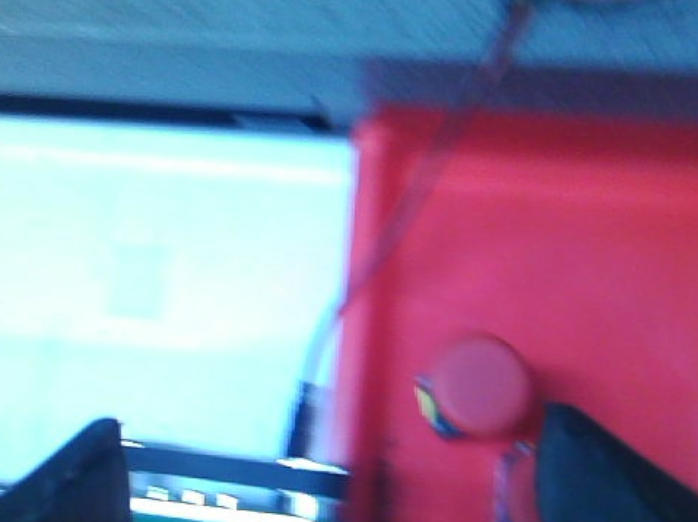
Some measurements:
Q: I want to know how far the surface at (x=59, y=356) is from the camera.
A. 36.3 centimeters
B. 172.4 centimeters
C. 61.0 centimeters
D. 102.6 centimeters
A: A. 36.3 centimeters
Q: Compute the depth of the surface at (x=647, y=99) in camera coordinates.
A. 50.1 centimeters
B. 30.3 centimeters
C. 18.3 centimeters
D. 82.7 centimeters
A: B. 30.3 centimeters
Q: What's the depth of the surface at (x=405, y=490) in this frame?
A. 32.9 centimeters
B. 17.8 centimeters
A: A. 32.9 centimeters
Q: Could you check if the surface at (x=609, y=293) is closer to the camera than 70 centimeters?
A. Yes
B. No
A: A. Yes
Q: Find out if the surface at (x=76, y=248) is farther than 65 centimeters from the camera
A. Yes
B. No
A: B. No
